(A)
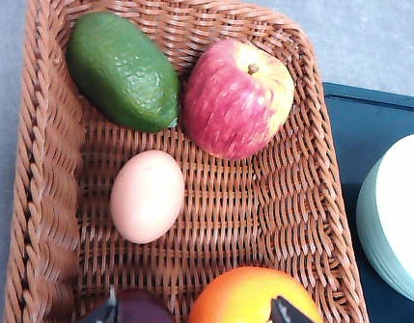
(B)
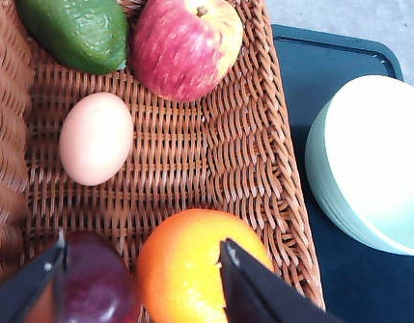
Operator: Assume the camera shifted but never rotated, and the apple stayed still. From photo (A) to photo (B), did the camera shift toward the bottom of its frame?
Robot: Yes
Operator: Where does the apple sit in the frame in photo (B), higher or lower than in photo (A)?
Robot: Higher
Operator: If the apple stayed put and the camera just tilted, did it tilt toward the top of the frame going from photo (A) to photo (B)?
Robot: No
